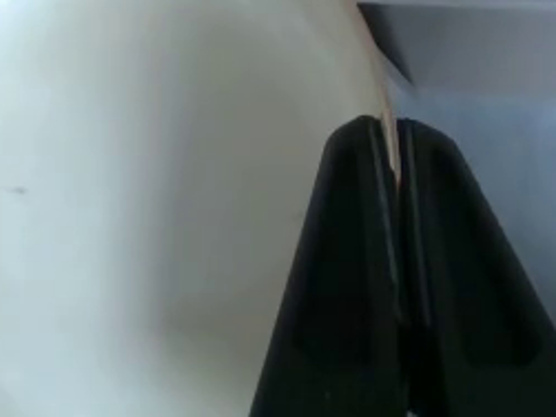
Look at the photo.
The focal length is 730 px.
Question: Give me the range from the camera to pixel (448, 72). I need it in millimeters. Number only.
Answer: 802

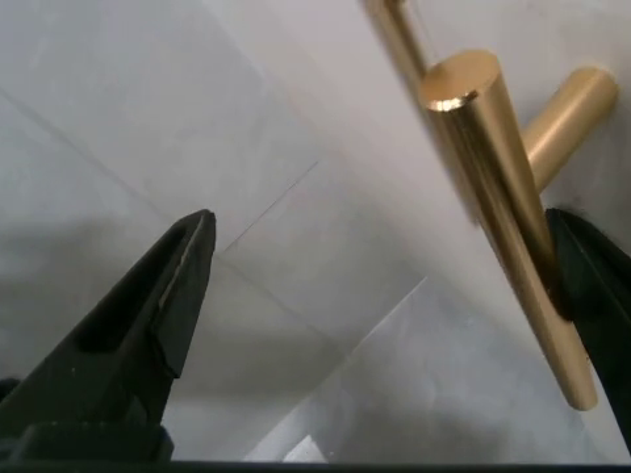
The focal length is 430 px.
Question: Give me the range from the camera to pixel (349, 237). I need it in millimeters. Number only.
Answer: 692

